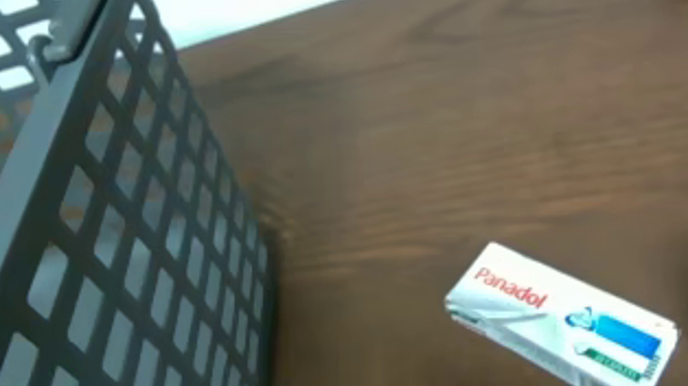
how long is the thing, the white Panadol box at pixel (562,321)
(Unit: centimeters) 11.9 centimeters.
